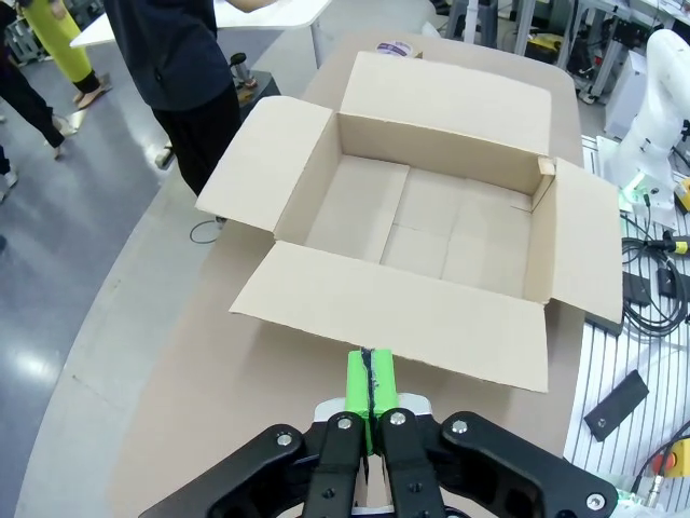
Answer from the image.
nearer to lens (the surface at [157, 292] / the surface at [652, 435]): surface at [652, 435]
the surface at [529, 364] z distance from camera (m): 0.358
farther target (the surface at [257, 52], the surface at [431, 179]): surface at [257, 52]
front-most of the surface at [329, 231], the surface at [596, 35]: surface at [329, 231]
